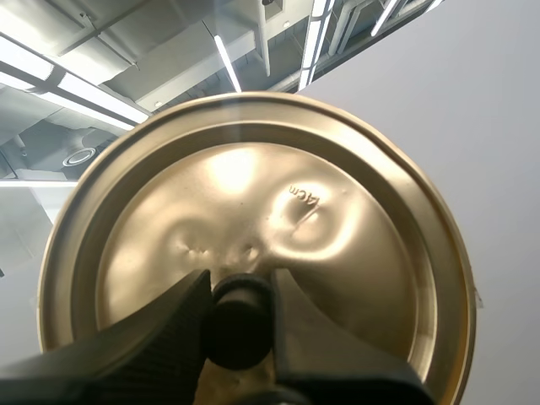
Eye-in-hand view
The estimated depth of the spot at pixel x=407, y=13 from the camera is 3.70 m.
Measured from the camera, the spot at pixel x=439, y=169 is 0.41 m away.
The camera is separated from the spot at pixel x=100, y=67 by 2.71 m.
In camera coordinates, the spot at pixel x=512, y=91 has a depth of 0.41 m.
The spot at pixel x=50, y=192 sits 3.24 m from the camera.
